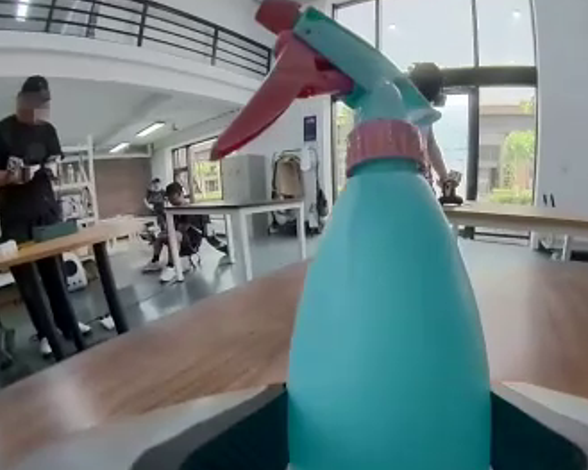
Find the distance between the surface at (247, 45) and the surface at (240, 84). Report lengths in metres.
0.94 metres.
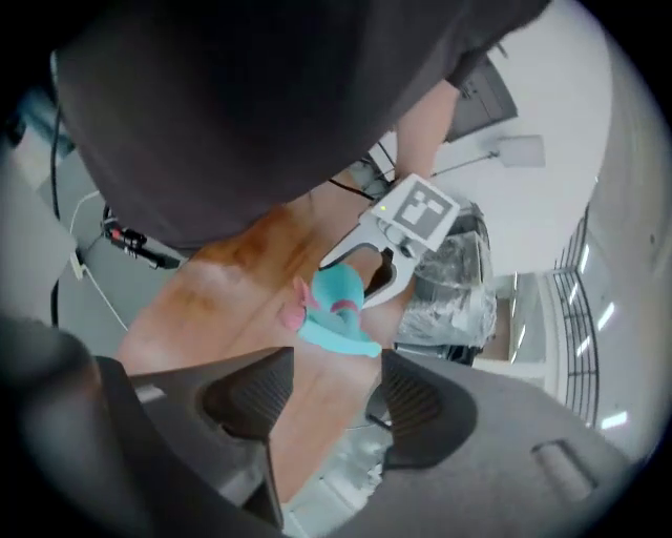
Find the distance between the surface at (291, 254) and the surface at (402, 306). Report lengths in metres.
0.46 metres.
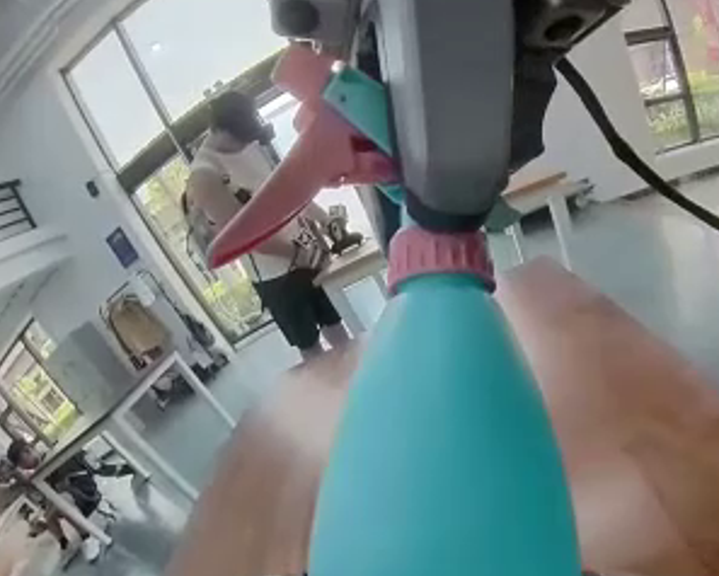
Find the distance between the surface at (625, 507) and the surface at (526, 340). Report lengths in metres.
0.25 metres.
